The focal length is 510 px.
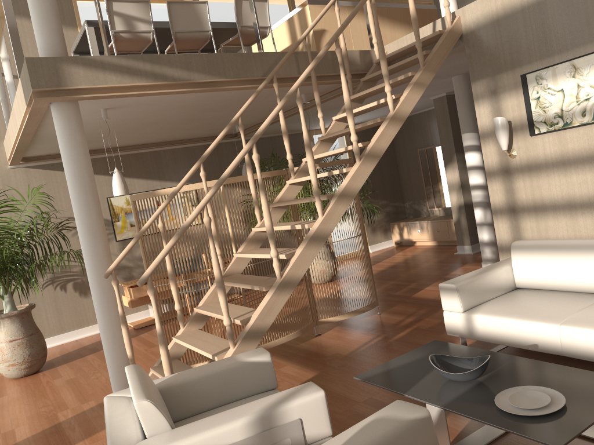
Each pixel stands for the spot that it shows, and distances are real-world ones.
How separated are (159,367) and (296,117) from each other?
4250mm

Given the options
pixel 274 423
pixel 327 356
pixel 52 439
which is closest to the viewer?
pixel 274 423

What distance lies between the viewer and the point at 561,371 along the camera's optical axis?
257cm

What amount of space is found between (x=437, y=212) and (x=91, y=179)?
274 inches

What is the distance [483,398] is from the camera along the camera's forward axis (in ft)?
8.04

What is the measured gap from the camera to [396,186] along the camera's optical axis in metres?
10.1

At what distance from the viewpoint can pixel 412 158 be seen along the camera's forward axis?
976 centimetres

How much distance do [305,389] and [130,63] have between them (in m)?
2.94

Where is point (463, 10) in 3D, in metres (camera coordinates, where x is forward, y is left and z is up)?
(4.40, -1.42, 1.81)

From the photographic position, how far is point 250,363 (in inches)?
111

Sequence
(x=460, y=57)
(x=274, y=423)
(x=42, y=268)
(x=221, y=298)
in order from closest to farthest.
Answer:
(x=274, y=423), (x=221, y=298), (x=460, y=57), (x=42, y=268)

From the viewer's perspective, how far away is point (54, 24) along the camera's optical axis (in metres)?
3.84

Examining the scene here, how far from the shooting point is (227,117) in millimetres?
6457

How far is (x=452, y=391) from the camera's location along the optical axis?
2580mm

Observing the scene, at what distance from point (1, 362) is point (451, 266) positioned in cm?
551

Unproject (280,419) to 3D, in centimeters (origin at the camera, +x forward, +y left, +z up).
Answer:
(212, 7, -81)

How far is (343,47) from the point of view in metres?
4.95

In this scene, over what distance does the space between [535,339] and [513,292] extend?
0.71m

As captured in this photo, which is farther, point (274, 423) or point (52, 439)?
point (52, 439)

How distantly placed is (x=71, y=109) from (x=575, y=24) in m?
3.73

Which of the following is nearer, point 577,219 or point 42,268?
point 577,219

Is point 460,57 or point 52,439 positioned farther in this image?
point 460,57

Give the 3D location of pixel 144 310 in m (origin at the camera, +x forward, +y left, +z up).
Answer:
(7.39, 2.19, -1.27)
